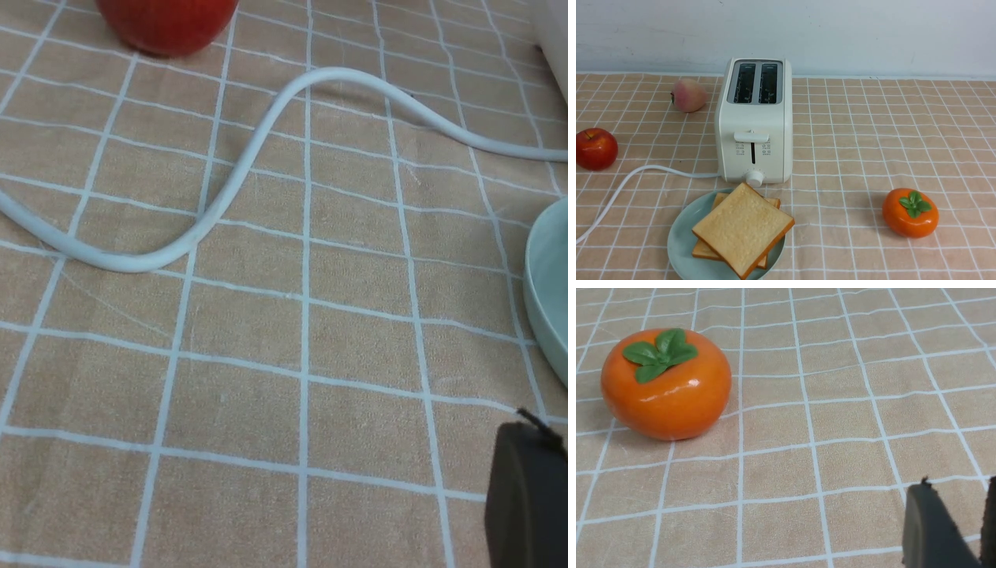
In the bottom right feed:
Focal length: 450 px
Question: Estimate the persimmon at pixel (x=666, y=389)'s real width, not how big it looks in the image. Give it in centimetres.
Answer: 8.3 cm

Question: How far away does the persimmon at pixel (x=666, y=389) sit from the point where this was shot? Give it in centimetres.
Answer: 28.1 cm

